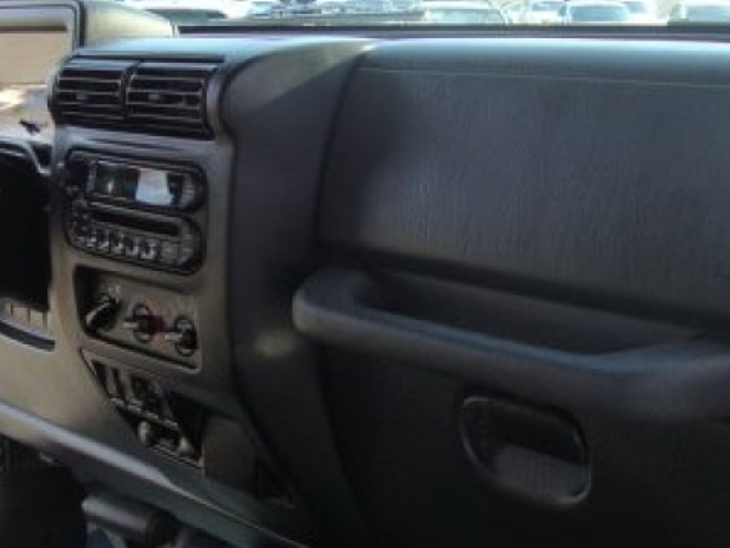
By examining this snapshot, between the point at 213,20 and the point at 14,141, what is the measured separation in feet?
2.04

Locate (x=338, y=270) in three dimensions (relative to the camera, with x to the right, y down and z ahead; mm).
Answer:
(-32, -5, 1706)

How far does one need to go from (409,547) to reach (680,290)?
632 millimetres

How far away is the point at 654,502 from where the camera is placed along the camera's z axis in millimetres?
1424

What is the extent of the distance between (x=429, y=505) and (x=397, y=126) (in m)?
0.47

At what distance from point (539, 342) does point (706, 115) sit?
31 cm

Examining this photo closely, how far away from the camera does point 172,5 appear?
262 cm

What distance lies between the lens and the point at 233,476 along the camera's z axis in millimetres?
1964

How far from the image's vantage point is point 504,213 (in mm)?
1495

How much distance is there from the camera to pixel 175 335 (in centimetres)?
183

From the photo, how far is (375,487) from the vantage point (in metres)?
1.78

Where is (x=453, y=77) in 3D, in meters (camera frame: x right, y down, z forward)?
(0.10, -0.22, 1.58)

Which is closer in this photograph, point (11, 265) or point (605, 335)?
point (605, 335)

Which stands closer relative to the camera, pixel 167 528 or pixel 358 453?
pixel 358 453

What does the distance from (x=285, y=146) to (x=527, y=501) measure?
20.2 inches

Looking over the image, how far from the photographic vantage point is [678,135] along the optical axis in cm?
133

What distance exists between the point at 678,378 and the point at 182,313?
76cm

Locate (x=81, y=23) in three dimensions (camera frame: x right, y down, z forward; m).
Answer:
(-0.44, -0.39, 2.15)

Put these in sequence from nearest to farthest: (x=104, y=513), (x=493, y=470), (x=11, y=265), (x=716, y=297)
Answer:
(x=716, y=297)
(x=493, y=470)
(x=11, y=265)
(x=104, y=513)

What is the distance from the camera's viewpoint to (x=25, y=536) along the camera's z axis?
2790 millimetres

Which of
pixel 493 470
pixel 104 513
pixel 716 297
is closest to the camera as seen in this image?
pixel 716 297

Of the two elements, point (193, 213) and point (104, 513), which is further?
point (104, 513)

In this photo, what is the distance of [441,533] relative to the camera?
67.9 inches
